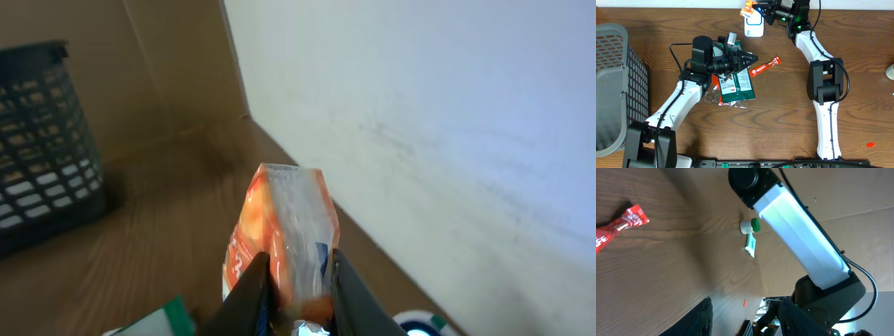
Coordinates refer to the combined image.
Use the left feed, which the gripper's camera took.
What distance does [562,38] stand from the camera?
13.4cm

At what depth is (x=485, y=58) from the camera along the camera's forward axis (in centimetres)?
16.9

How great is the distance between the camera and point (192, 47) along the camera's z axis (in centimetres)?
77.5

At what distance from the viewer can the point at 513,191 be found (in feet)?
0.586

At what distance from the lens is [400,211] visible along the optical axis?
0.983 feet

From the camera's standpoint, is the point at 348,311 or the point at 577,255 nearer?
the point at 348,311

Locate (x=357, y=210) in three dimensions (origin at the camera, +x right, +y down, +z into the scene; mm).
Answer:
(81, 57, 395)

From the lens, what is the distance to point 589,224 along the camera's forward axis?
0.481 ft

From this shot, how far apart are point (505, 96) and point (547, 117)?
24mm

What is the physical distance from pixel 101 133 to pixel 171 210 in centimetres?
41.0

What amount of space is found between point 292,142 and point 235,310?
1.731ft

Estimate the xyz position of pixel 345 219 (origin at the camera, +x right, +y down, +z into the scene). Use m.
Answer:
(0.070, 0.074, 0.419)

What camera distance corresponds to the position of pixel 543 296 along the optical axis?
182 millimetres

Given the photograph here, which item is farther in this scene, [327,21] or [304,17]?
[304,17]

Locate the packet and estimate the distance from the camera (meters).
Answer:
(286,219), 0.090 meters

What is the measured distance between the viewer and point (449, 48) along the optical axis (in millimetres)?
189

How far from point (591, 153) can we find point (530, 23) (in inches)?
2.62
